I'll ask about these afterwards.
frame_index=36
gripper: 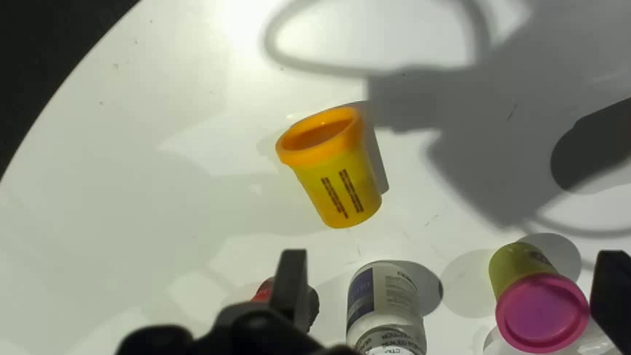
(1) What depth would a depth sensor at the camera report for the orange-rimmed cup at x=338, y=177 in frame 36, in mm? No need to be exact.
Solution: approximately 287 millimeters
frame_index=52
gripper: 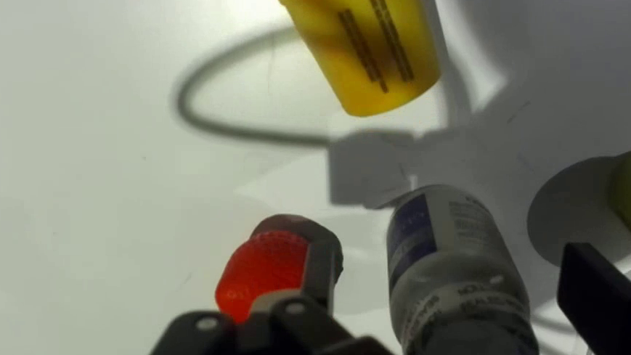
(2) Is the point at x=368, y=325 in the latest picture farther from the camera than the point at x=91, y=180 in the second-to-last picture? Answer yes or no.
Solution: no
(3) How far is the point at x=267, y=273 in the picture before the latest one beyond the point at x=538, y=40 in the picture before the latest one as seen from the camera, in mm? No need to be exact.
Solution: approximately 72 millimeters
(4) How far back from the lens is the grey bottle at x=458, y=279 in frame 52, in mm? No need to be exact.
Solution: approximately 152 millimeters
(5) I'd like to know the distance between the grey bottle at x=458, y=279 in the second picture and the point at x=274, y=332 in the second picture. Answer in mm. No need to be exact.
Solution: approximately 62 millimeters
